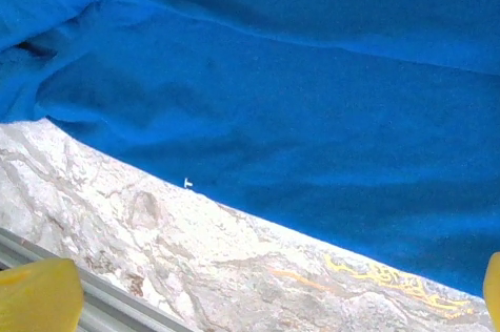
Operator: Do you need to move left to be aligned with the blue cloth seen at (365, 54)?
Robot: No.
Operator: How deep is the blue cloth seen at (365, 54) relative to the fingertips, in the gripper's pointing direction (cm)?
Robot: 13.4
